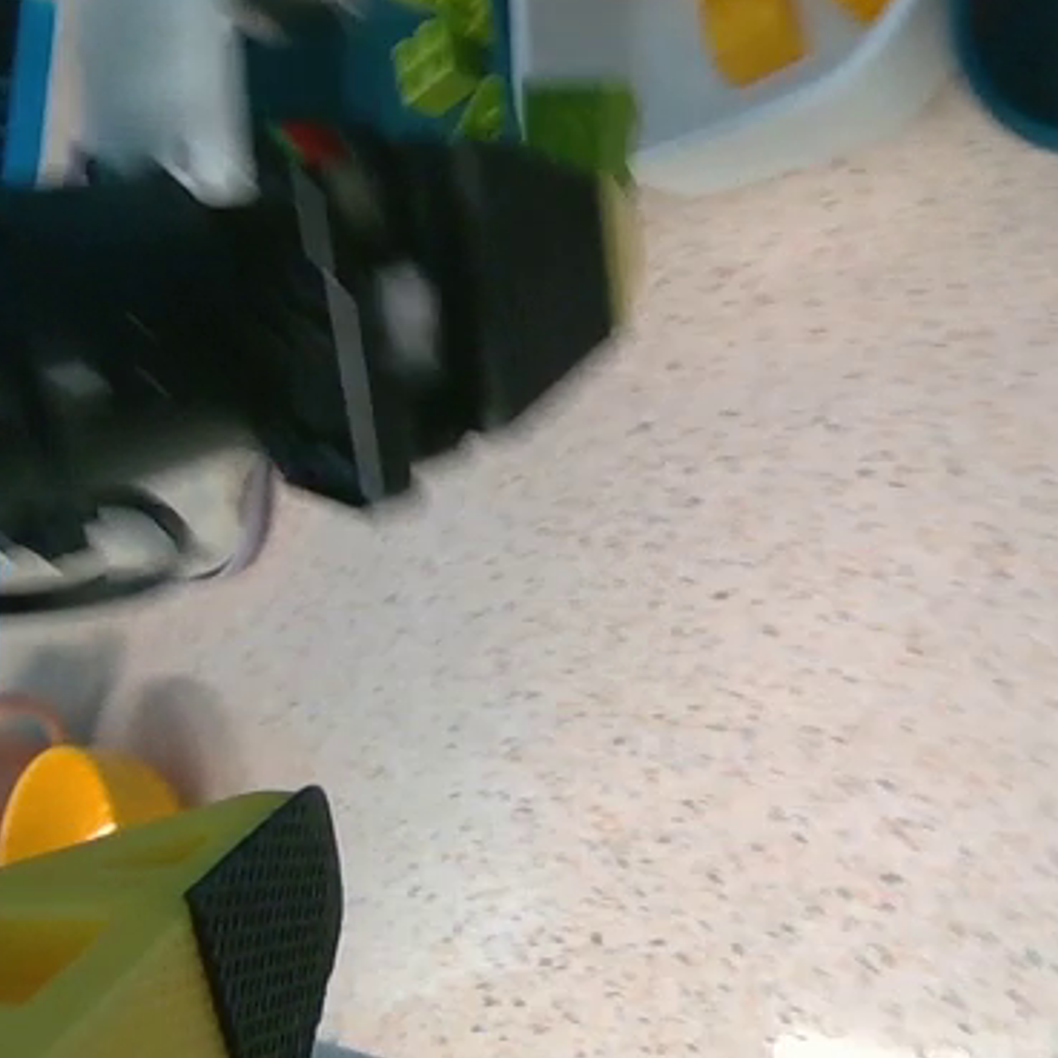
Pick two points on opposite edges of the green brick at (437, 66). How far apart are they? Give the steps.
Actual size ≈ 3.8 cm
Opposite edges: (402, 97), (463, 44)
Size in the image = √((463 - 402)² + (97 - 44)²) = 81 px
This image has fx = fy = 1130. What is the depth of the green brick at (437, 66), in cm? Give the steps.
Distance from the camera = focal length · actual size / size in the image = 1130 · 3.8 / 81 = 53.0 cm
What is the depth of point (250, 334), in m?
0.19
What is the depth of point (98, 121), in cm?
20.0
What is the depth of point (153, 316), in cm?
17.9
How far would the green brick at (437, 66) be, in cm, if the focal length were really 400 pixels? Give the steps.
Distance from the camera = focal length · actual size / size in the image = 400 · 3.8 / 81 = 18.8 cm
